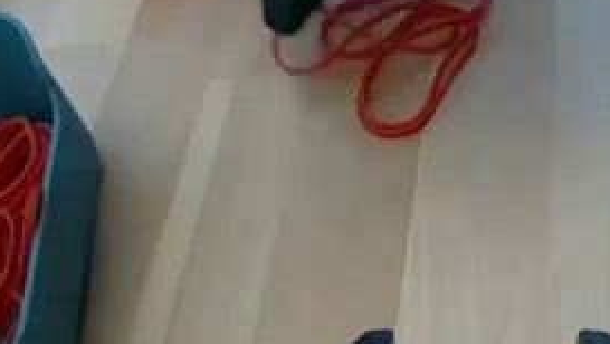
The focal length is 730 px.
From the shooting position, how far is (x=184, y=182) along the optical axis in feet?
0.948

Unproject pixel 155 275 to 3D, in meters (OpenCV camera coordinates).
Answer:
(-0.052, 0.038, 0.269)

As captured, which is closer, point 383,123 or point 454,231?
point 454,231

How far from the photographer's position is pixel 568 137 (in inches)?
9.63

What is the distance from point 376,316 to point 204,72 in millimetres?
139

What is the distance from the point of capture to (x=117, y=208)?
0.959 feet

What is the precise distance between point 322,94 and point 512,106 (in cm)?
7.5

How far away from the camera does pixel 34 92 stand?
294mm

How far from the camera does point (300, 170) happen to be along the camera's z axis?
274 mm

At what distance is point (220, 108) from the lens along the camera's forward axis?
0.305 meters

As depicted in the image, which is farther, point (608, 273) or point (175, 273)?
point (175, 273)

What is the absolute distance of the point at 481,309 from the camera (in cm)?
22.1

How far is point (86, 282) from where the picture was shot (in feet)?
0.902

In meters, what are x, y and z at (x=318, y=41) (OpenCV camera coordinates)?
(0.007, -0.053, 0.308)

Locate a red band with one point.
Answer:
(401, 39)

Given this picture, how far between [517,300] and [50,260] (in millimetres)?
151

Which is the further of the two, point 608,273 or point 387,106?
point 387,106

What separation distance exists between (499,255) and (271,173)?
0.093 m
